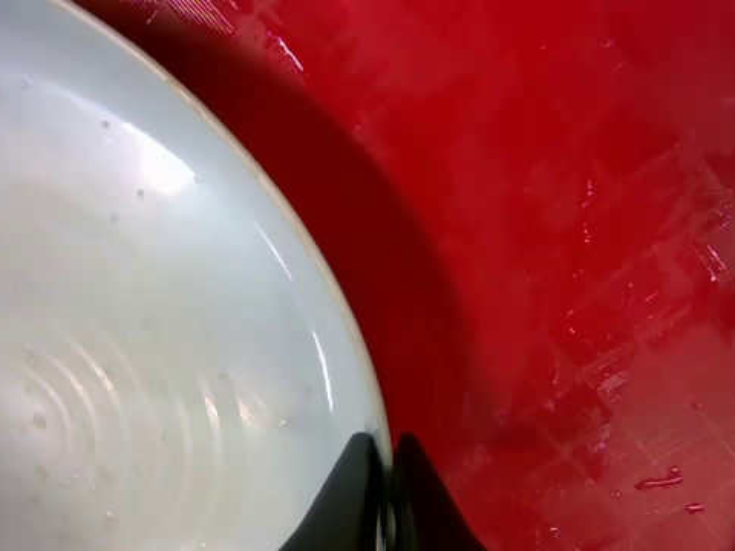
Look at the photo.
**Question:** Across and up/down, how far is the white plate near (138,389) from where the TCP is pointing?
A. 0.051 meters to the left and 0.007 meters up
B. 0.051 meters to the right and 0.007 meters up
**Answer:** A

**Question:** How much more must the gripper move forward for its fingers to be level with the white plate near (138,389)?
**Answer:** 0.011 meters

